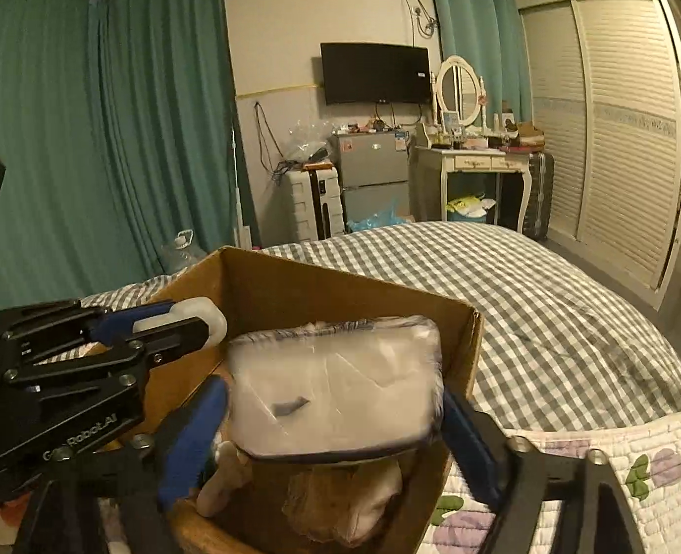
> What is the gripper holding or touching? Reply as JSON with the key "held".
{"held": "white plastic-wrapped pack"}
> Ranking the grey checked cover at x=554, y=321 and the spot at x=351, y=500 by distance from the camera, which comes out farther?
the grey checked cover
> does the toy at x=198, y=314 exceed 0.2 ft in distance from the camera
yes
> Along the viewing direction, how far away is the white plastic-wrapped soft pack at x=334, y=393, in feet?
0.4 ft
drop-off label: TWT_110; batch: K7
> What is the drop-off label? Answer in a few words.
TWT_110
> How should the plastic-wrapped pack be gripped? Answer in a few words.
Gently, from both sides
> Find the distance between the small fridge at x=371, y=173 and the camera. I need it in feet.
5.3 ft
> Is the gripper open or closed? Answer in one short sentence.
The gripper is partly open, with its jaws spread around a pack.
